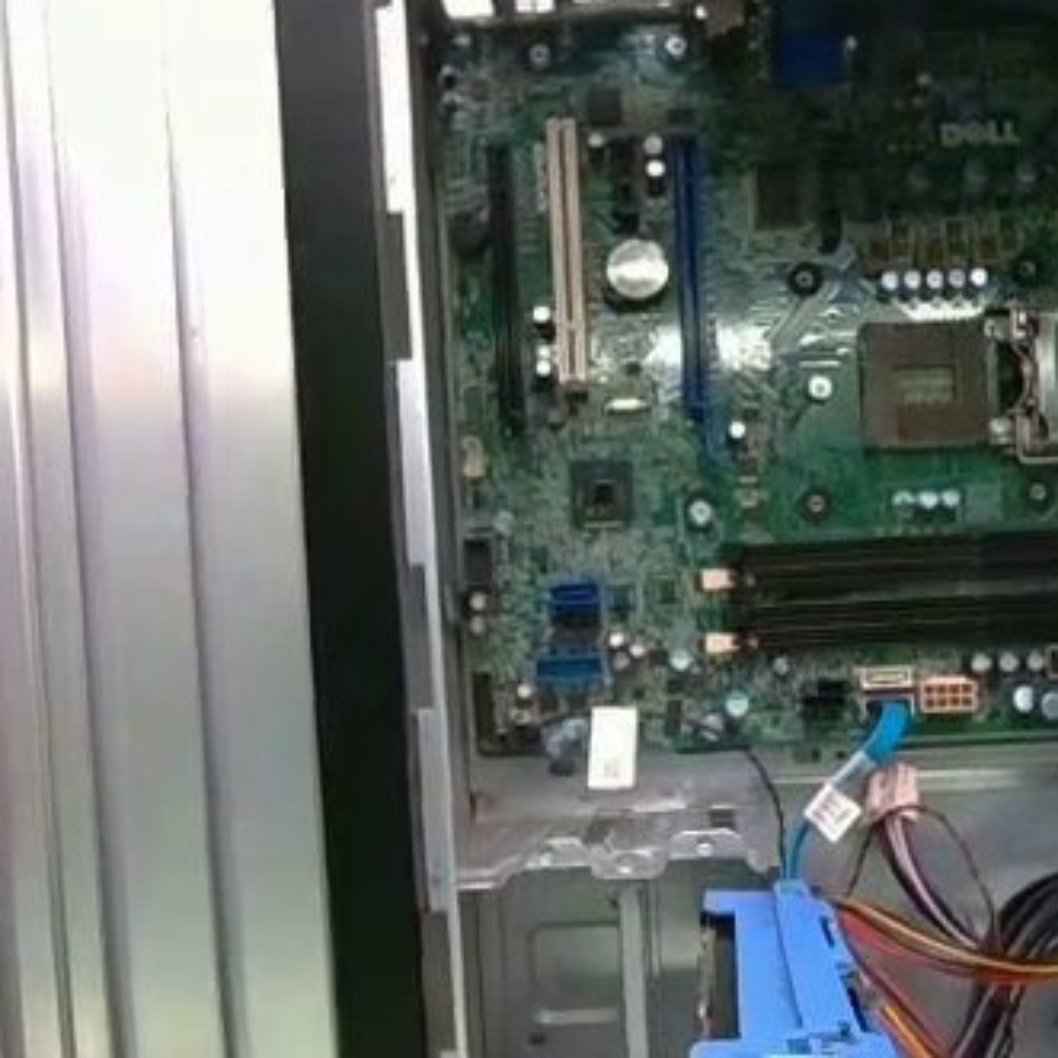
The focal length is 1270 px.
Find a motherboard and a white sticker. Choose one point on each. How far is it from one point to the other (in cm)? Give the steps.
Motherboard: pixel (835, 365), depth ≈ 42.5 cm
White sticker: pixel (615, 723), depth ≈ 37.2 cm
Offset in the image plane ≈ 13.9 cm
Depth offset = 42.5 - 37.2 = 5.3 cm
Distance = √(offset in the image plane² + depth offset²) = √(13.9² + 5.3²) = 14.9 cm
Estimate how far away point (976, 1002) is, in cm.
38.9
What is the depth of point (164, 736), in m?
0.45
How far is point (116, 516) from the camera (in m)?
0.44
